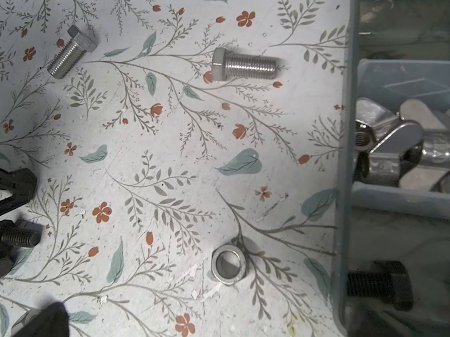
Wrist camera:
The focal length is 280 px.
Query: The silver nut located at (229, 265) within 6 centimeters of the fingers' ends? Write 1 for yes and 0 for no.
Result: 0
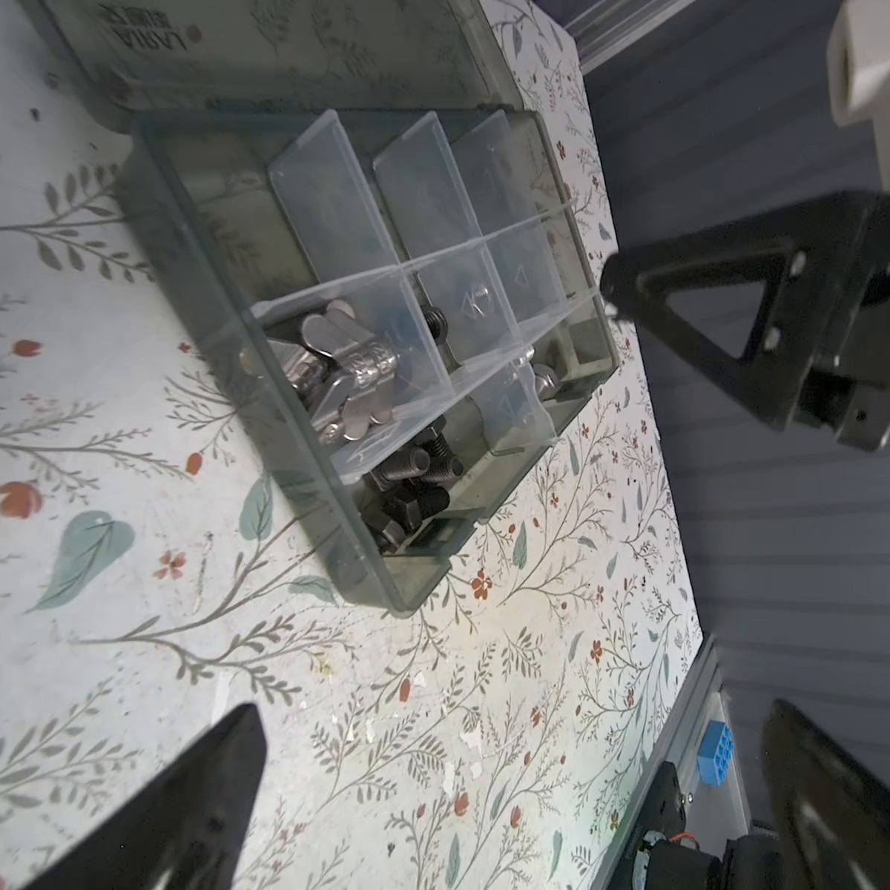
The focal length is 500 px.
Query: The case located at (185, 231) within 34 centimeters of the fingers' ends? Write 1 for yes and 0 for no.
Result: 1
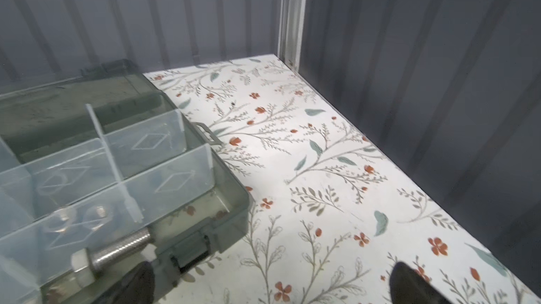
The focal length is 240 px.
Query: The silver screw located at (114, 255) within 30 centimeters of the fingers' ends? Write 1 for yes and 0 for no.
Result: 1
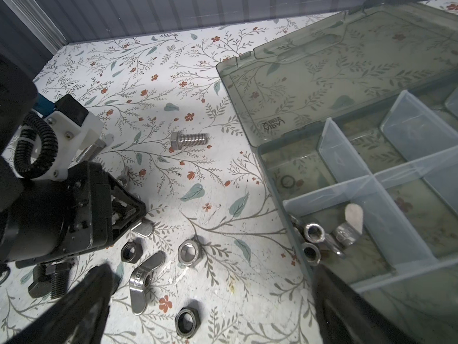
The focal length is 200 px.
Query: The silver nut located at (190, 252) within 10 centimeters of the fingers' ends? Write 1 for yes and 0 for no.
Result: 0
